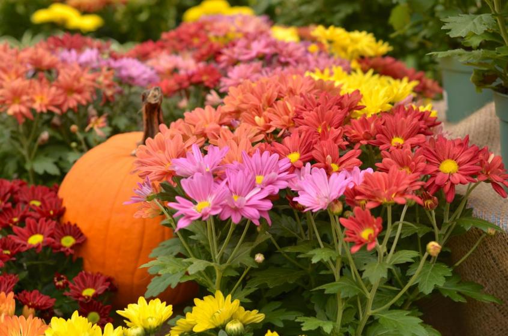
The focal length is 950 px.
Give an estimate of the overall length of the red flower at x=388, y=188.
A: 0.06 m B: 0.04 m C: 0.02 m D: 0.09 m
A
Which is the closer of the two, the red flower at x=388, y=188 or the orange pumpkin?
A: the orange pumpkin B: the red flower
B
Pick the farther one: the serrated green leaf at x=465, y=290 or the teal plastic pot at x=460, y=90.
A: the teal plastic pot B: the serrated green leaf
A
